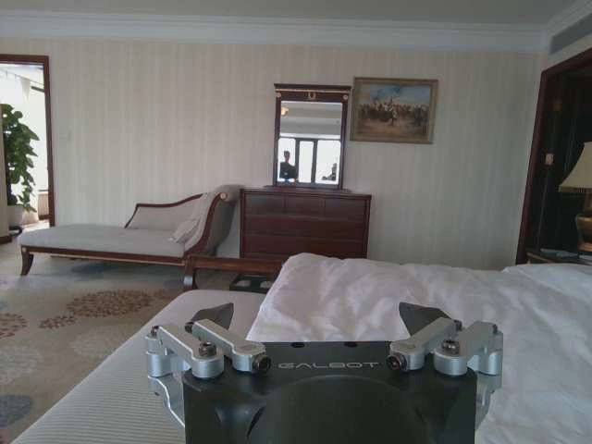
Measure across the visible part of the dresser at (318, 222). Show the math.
Actual size ≈ 111.9 cm
Edges: (241, 222), (368, 222)
Size in pixels = 368 - 241 = 127 px
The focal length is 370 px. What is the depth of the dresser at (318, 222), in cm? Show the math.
Depth = focal length * actual size / size in pixels = 370 * 111.9 / 127 = 326.0 cm
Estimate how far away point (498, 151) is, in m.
3.527
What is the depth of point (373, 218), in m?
3.676
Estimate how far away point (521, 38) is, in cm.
337.5
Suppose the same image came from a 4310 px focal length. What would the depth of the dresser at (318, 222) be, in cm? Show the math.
Depth = focal length * actual size / size in pixels = 4310 * 111.9 / 127 = 3797.6 cm
